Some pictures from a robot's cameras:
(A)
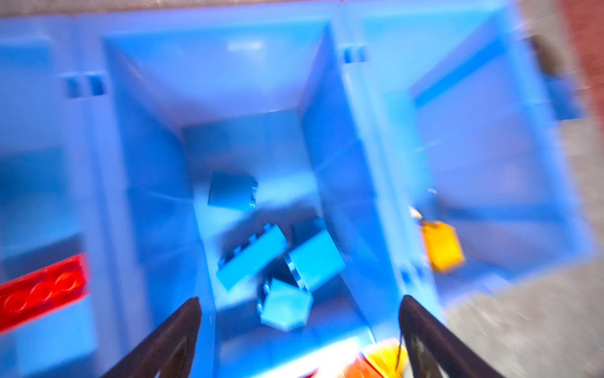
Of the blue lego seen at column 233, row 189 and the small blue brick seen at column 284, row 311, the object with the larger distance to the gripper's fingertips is the blue lego.
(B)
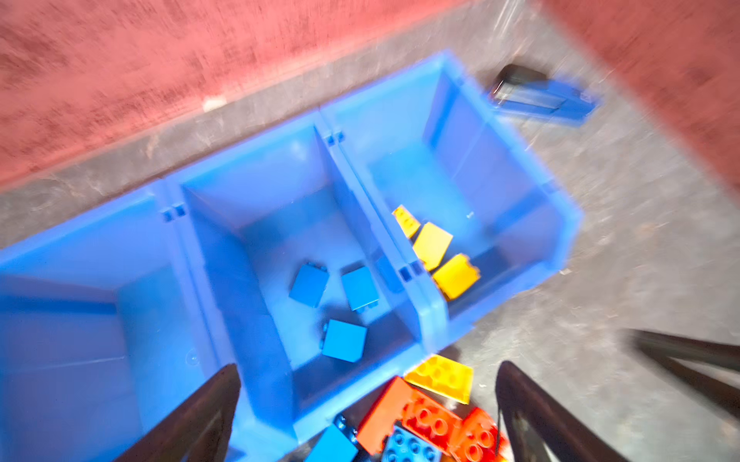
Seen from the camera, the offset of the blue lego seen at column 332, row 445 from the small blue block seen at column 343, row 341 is 1 centimeter left, 8 centimeters down and 3 centimeters back.
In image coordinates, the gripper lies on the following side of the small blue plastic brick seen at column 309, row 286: right.
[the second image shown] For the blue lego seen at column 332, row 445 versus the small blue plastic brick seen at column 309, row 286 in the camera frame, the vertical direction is down.
